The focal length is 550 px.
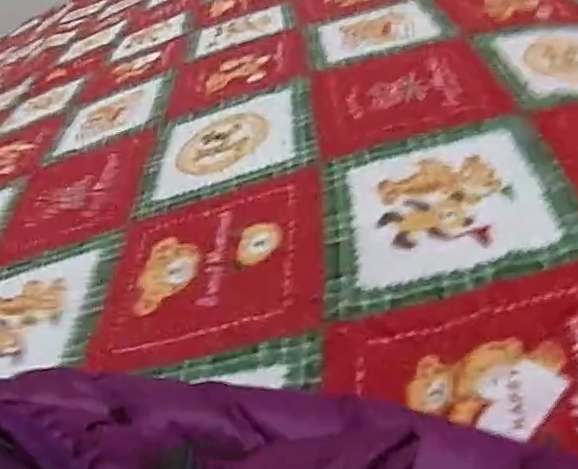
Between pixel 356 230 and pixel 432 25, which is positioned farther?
pixel 432 25

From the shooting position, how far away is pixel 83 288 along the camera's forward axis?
228 millimetres

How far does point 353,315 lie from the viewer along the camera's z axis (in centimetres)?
17.1

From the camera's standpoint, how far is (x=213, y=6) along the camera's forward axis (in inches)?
20.56

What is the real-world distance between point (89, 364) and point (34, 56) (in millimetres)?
661

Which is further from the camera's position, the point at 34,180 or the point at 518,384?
the point at 34,180

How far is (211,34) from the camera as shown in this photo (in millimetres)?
446

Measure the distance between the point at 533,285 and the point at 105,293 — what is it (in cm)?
16.7

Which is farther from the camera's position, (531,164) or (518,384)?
(531,164)

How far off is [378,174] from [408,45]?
132 mm

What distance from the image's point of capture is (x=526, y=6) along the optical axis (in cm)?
32.0

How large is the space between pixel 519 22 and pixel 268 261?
0.772 feet

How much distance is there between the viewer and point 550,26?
0.291m

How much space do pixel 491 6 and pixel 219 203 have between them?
9.47 inches

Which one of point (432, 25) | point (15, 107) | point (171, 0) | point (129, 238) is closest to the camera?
point (129, 238)

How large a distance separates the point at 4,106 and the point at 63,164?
27.3cm

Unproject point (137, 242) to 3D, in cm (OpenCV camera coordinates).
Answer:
(-6.8, 0.3, 24.1)

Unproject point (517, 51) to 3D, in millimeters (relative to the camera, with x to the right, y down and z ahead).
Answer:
(128, -105, 274)

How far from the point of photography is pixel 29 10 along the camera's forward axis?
151.0cm

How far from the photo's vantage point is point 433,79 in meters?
0.272

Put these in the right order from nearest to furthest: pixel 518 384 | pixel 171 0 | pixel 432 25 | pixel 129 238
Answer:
pixel 518 384, pixel 129 238, pixel 432 25, pixel 171 0

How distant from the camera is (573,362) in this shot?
0.134 metres

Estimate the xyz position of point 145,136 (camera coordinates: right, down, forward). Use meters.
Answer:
(-0.087, -0.063, 0.326)
